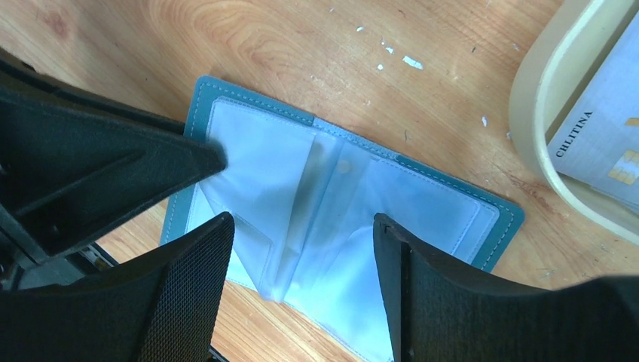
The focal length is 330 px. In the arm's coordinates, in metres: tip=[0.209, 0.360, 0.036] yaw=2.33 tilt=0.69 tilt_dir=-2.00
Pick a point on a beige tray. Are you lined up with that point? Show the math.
Beige tray: pixel (531, 143)
Spot straight below the gripper: (311, 213)
Error right in the picture ≈ 0.081 m
Error up in the picture ≈ 0.042 m
Picture right, in the arm's axes = (cos(yaw), sin(yaw)) = (cos(2.33), sin(2.33)) = (-0.688, 0.725)
Picture up, in the arm's axes = (-sin(yaw), cos(yaw)) = (-0.725, -0.688)
Move = error right × picture right + error up × picture up = 0.081 × (-0.688, 0.725) + 0.042 × (-0.725, -0.688) = (-0.086, 0.030) m
Target = tip + move = (0.209, 0.360) + (-0.086, 0.030) = (0.123, 0.390) m
Distance to move = √((-0.086)² + 0.030²) = 0.091 m
Lined up (within 0.02 m)? 0.091 ≥ 0.02, so no
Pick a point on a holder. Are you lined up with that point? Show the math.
Holder: pixel (451, 204)
Spot straight below the gripper: (311, 213)
Error right in the picture ≈ 0.064 m
Error up in the picture ≈ 0.009 m
Picture right, in the arm's axes = (cos(yaw), sin(yaw)) = (cos(2.33), sin(2.33)) = (-0.688, 0.725)
Picture up, in the arm's axes = (-sin(yaw), cos(yaw)) = (-0.725, -0.688)
Move = error right × picture right + error up × picture up = 0.064 × (-0.688, 0.725) + 0.009 × (-0.725, -0.688) = (-0.051, 0.040) m
Target = tip + move = (0.209, 0.360) + (-0.051, 0.040) = (0.158, 0.400) m
Distance to move = √((-0.051)² + 0.040²) = 0.065 m
Lined up (within 0.02 m)? 0.065 ≥ 0.02, so no
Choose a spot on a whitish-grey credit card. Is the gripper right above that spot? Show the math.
Whitish-grey credit card: pixel (602, 151)
Spot straight below the gripper: (311, 213)
Error right in the picture ≈ 0.113 m
Error up in the picture ≈ 0.036 m
Picture right, in the arm's axes = (cos(yaw), sin(yaw)) = (cos(2.33), sin(2.33)) = (-0.688, 0.725)
Picture up, in the arm's axes = (-sin(yaw), cos(yaw)) = (-0.725, -0.688)
Move = error right × picture right + error up × picture up = 0.113 × (-0.688, 0.725) + 0.036 × (-0.725, -0.688) = (-0.104, 0.057) m
Target = tip + move = (0.209, 0.360) + (-0.104, 0.057) = (0.105, 0.417) m
Distance to move = √((-0.104)² + 0.057²) = 0.119 m
Lined up (within 0.02 m)? 0.119 ≥ 0.02, so no
